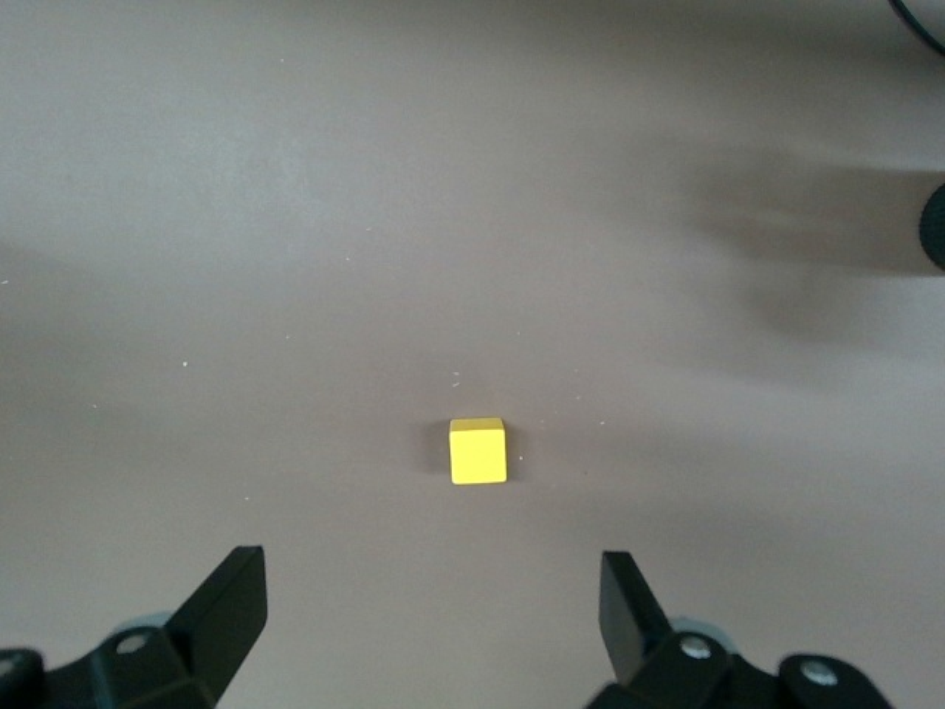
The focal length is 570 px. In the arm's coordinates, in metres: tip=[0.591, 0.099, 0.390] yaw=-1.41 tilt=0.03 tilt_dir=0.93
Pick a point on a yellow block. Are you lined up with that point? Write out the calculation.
Yellow block: at (477, 439)
Going straight down, the gripper lands at: (470, 379)
Offset right in the picture ≈ 0.006 m
Offset up in the picture ≈ -0.049 m
Picture right, in the arm's axes = (cos(yaw), sin(yaw)) = (cos(-1.41), sin(-1.41)) = (0.160, -0.987)
Picture up, in the arm's axes = (-sin(yaw), cos(yaw)) = (0.987, 0.160)
Move = offset right · picture right + offset up · picture up = 0.006 · (0.160, -0.987) + (-0.049) · (0.987, 0.160) = (-0.047, -0.014) m
New position = tip + move = (0.591, 0.099) + (-0.047, -0.014) = (0.544, 0.085) m
Distance to move = √((-0.047)² + (-0.014)²) = 0.049 m
Lined up (within 0.02 m)? 0.049 ≥ 0.02, so no
